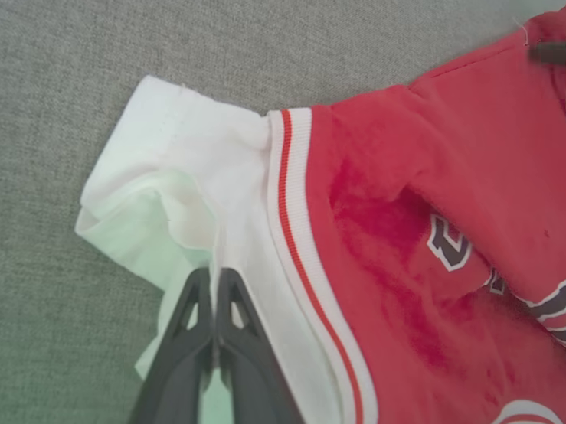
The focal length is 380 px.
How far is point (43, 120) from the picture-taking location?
0.10 m

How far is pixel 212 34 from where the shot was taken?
13.7cm

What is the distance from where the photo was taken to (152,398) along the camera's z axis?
5.9 centimetres

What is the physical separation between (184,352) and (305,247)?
2.50 inches

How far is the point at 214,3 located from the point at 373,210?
0.10 m

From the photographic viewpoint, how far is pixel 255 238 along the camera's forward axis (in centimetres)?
12.1

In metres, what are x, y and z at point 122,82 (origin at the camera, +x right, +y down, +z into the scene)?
(-0.053, -0.043, 0.117)

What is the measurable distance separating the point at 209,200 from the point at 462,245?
11.8cm

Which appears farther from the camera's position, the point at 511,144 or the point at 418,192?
the point at 511,144

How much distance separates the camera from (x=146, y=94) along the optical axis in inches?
4.58

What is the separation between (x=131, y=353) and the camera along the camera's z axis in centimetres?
11.5

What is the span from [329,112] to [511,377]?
15.9cm

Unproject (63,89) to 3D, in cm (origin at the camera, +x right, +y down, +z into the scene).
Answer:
(-6.8, -3.9, 10.8)

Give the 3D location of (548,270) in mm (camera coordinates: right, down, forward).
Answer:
(127, 29, 200)

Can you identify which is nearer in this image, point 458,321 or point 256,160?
point 256,160

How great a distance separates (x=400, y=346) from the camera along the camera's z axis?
0.15 metres

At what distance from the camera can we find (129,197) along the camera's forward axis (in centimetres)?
10.2

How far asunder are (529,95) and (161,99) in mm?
226

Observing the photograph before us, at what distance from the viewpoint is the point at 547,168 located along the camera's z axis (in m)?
0.24

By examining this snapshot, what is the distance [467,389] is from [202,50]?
0.17 metres

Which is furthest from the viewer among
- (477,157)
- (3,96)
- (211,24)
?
(477,157)

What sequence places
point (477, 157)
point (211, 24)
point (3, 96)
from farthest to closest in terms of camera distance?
point (477, 157), point (211, 24), point (3, 96)
